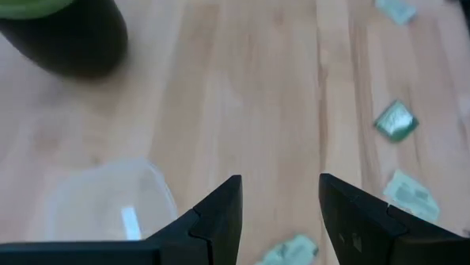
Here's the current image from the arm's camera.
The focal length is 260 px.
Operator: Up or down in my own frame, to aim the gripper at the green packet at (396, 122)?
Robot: down
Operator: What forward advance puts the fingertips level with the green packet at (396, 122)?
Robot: 20.0 centimeters
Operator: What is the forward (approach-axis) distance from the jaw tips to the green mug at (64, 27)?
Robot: 13.8 centimeters
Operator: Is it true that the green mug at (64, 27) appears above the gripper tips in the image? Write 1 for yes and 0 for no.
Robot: 1
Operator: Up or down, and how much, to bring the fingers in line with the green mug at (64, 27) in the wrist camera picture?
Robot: 7.0 centimeters up
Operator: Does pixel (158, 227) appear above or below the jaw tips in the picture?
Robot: below
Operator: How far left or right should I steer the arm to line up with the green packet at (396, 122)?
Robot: 16.0 centimeters right
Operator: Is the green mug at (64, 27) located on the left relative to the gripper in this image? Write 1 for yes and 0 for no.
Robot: 1
